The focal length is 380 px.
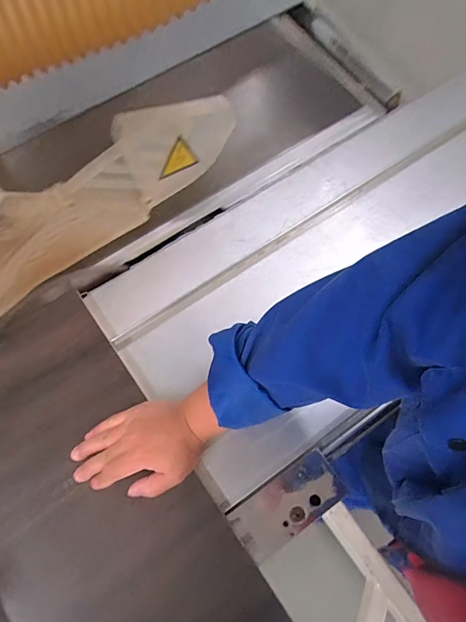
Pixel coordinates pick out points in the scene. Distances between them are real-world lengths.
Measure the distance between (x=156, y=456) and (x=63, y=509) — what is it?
0.467 feet

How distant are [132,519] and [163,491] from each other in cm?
6.8

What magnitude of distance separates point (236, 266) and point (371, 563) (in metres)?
0.471

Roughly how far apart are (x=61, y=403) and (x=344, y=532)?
0.431 meters

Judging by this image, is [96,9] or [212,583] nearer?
[96,9]

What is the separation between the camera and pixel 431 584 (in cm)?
28.0

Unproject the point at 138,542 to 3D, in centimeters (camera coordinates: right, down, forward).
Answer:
(-11.9, 29.1, 43.7)

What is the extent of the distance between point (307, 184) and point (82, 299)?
42.0cm

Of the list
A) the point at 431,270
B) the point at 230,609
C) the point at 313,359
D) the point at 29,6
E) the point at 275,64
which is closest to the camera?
the point at 431,270

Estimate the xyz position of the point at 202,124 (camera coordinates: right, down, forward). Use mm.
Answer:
(-35, -207, 458)

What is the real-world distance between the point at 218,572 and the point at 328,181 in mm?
630

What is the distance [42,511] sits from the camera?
1.418ft

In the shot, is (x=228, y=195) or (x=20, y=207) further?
(x=228, y=195)

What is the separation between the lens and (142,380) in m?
0.515

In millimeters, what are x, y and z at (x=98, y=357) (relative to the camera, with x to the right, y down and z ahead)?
(-185, 66, 506)

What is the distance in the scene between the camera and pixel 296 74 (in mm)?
808

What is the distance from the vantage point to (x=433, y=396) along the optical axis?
28.0 cm

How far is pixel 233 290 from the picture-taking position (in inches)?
23.17

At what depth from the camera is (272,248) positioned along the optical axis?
62.5 cm

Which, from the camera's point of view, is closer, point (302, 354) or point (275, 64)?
point (302, 354)

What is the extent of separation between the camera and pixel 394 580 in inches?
18.63

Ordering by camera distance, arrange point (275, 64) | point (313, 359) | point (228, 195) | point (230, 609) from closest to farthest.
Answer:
1. point (313, 359)
2. point (230, 609)
3. point (228, 195)
4. point (275, 64)

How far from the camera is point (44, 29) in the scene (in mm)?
366
